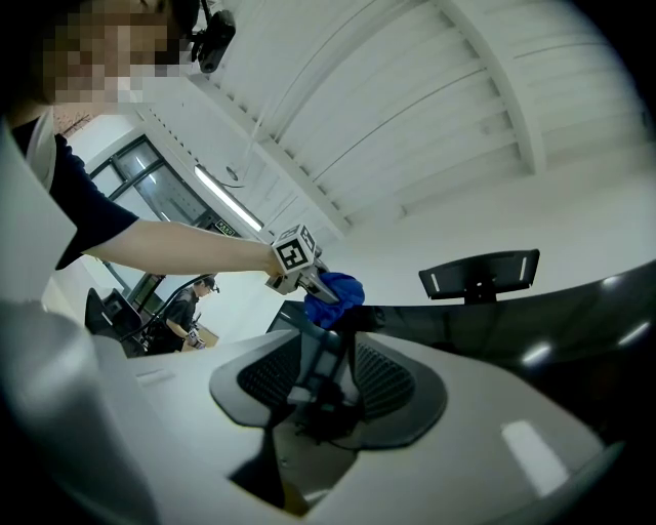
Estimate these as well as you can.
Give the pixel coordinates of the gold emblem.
No gold emblem in this image.
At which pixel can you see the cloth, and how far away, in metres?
(338, 290), 0.36 m
